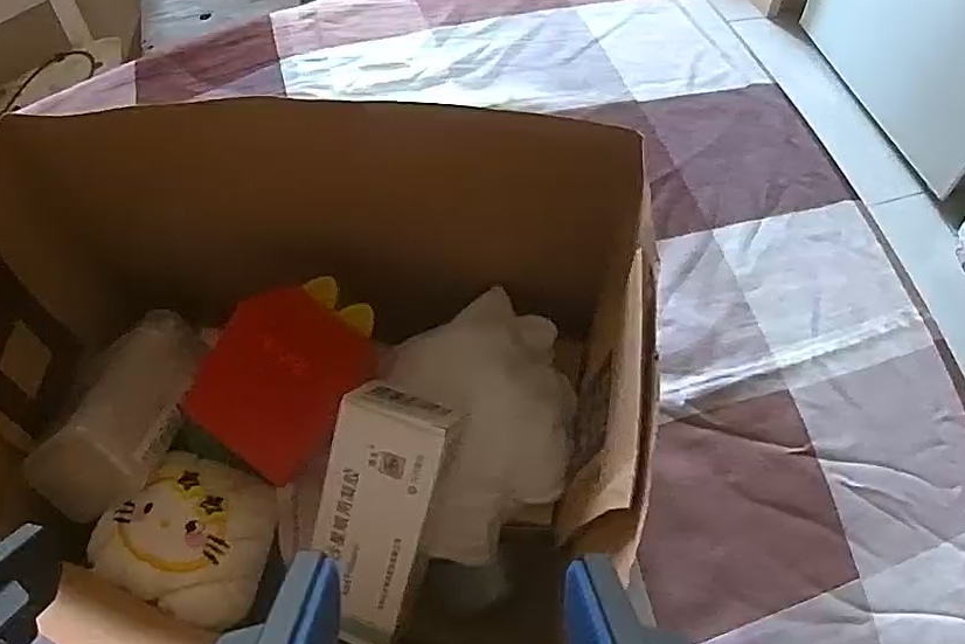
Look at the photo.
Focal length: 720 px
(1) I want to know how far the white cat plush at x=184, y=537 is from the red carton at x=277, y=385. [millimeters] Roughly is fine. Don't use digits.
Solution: seventy millimetres
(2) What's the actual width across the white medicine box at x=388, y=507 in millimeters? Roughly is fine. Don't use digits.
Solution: thirty-eight millimetres
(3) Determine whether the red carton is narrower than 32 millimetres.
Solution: no
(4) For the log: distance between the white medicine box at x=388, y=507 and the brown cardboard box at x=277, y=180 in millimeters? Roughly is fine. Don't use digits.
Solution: one hundred eighteen millimetres
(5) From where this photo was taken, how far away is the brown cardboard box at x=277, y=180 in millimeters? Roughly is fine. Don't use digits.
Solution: two hundred thirty-eight millimetres
